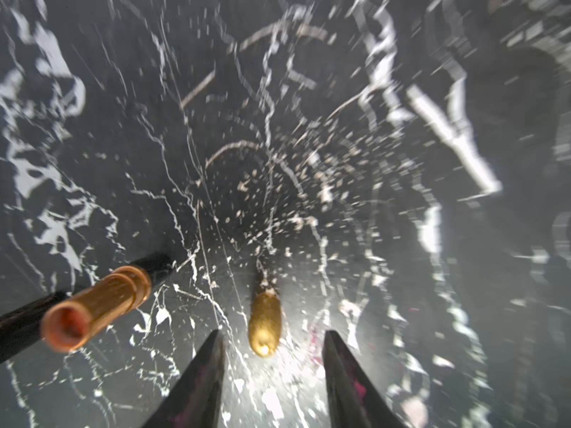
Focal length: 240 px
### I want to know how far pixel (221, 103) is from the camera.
0.140 meters, roughly.

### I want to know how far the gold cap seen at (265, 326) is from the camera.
0.118 meters, roughly.

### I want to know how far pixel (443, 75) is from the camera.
0.145 meters, roughly.

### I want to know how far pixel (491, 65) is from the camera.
0.146 meters, roughly.

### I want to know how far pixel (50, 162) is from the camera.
0.138 meters, roughly.

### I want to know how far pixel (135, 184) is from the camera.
0.141 meters, roughly.

